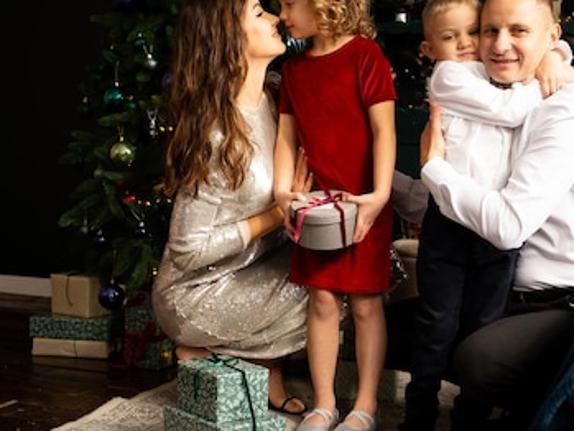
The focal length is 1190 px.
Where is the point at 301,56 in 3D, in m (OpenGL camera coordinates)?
(0.04, 0.44, -3.25)

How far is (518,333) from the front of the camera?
8.60 feet

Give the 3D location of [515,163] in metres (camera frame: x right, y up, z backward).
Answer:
(0.52, 0.12, -2.70)

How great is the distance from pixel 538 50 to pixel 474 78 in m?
0.17

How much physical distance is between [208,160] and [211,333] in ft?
1.64

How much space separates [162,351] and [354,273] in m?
1.13

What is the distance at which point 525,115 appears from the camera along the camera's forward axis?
2779mm

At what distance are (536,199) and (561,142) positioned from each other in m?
0.14

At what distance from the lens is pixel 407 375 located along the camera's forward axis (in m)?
3.65

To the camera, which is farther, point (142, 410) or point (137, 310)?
point (137, 310)

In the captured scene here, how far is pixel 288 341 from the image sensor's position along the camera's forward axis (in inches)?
135

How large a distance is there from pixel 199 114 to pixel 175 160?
15 cm

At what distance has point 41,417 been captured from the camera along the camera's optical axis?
349 centimetres

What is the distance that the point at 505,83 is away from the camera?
9.23ft

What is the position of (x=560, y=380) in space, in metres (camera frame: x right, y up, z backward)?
(0.51, -0.31, -2.22)

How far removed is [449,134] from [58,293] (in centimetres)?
193

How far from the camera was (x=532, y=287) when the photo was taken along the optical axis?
9.22 ft

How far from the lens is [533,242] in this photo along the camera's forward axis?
281 centimetres

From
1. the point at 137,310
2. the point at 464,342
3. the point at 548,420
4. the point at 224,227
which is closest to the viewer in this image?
the point at 548,420

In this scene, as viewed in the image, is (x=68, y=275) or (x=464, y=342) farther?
(x=68, y=275)

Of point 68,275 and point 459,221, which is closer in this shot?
point 459,221

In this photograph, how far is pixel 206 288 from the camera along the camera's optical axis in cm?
342

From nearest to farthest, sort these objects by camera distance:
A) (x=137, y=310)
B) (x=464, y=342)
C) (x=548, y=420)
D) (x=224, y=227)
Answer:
(x=548, y=420) < (x=464, y=342) < (x=224, y=227) < (x=137, y=310)
